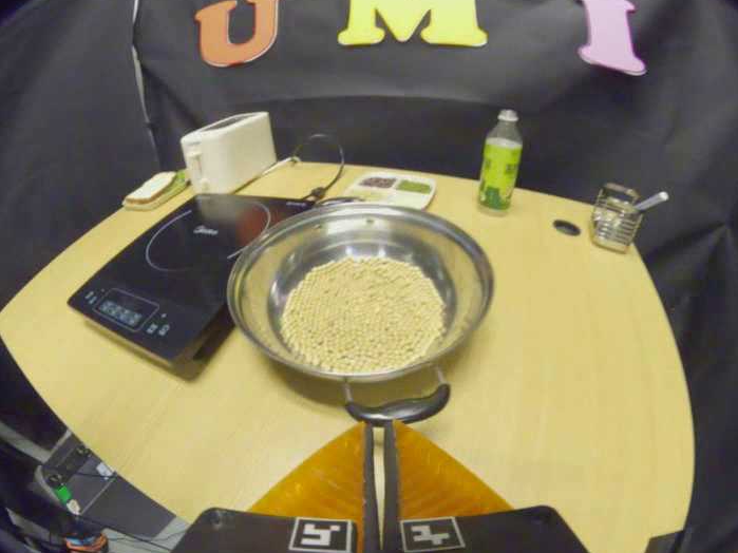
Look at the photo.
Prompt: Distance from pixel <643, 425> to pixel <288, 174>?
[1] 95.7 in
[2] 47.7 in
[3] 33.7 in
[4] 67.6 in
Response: [3] 33.7 in

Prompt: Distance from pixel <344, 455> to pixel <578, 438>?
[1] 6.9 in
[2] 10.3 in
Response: [2] 10.3 in

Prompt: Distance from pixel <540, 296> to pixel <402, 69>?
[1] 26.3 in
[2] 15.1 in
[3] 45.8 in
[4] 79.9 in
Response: [1] 26.3 in

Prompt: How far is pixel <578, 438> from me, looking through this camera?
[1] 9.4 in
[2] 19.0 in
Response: [1] 9.4 in

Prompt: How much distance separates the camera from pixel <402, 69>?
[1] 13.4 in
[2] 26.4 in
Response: [2] 26.4 in

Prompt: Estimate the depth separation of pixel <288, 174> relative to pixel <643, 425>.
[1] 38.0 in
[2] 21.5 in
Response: [2] 21.5 in

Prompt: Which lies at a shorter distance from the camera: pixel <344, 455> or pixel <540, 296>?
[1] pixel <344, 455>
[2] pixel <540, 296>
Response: [1] pixel <344, 455>

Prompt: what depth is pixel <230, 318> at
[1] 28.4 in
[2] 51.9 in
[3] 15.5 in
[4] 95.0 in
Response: [3] 15.5 in

